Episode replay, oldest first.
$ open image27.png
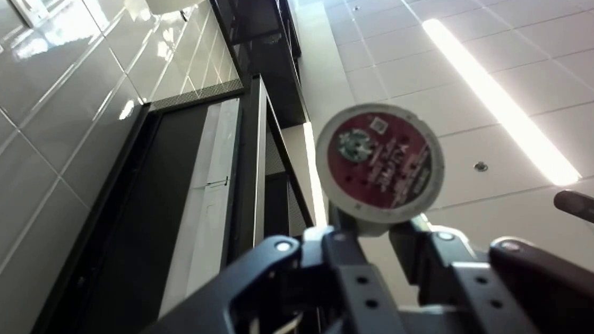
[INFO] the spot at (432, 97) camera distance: 8ft.
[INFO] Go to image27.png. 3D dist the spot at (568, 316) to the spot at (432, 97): 8ft.
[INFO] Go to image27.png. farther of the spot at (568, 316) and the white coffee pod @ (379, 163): The white coffee pod @ (379, 163).
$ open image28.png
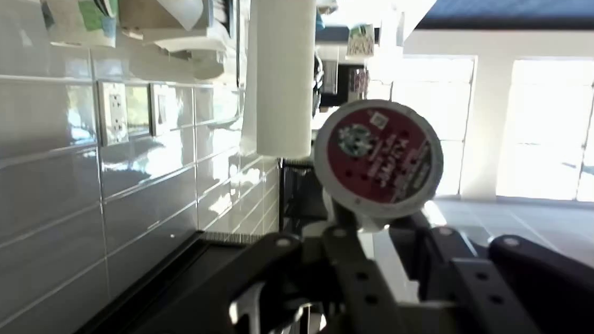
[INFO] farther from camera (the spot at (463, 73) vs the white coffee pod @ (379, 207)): The spot at (463, 73).
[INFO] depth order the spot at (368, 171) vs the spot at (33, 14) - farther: The spot at (33, 14).
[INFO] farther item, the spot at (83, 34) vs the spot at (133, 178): The spot at (133, 178).
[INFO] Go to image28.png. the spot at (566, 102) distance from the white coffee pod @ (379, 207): 16ft.
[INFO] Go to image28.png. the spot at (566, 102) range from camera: 14ft.
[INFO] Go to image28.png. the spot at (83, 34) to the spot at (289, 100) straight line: 1ft.
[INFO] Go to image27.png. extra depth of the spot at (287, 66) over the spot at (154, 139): 4ft.
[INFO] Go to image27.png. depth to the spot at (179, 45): 5ft.
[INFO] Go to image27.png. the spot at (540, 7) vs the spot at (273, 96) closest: The spot at (273, 96).
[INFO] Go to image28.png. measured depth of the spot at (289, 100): 2ft.
